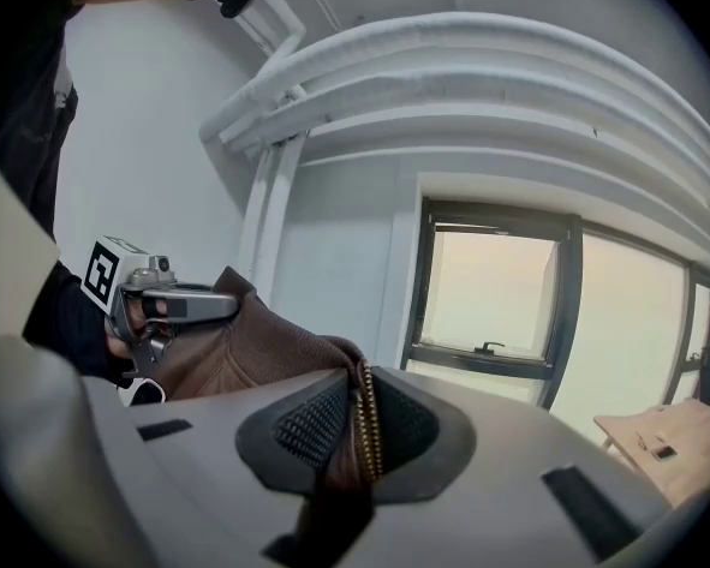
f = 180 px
- Need to know if the surface at x=374, y=142 is further from the camera than the surface at x=491, y=131. Answer yes or no.
- Yes
- Between the surface at x=263, y=267 and the surface at x=215, y=237, which is at greater depth?
- The surface at x=215, y=237
- what is distance between the surface at x=263, y=267 and the surface at x=299, y=167
Answer in cm.
- 70cm
- Compute the depth of the surface at x=507, y=392 in camera coordinates. Answer in cm.
- 82cm
